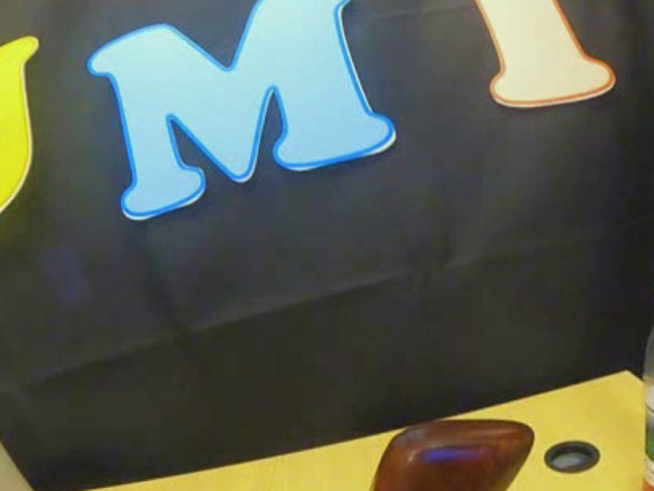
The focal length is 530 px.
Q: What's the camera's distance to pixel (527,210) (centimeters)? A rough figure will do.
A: The depth is 59 cm.
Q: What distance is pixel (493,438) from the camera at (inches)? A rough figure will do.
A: I'd estimate 3 in.
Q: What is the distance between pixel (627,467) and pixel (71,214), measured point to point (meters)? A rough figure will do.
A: ~0.74 m
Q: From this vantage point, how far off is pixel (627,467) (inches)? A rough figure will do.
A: Depth: 15 in.
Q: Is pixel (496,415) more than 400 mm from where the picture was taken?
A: Yes
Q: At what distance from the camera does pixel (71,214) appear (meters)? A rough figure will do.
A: Estimated at 0.65 m.
